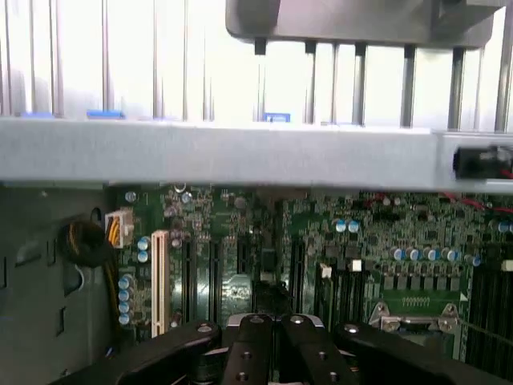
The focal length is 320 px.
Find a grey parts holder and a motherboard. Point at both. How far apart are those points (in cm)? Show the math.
Grey parts holder: at (426, 23), depth ≈ 24.2 cm
Motherboard: at (389, 261), depth ≈ 24.2 cm
Difference in the image plane ≈ 18.6 cm
Depth difference = 24.2 - 24.2 = 0.0 cm
Straight-line distance = √(difference in the image plane² + depth difference²) = √(18.6² + 0.0²) = 18.6 cm
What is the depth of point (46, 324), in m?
0.168
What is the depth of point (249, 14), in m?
0.226
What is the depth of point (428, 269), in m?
0.243
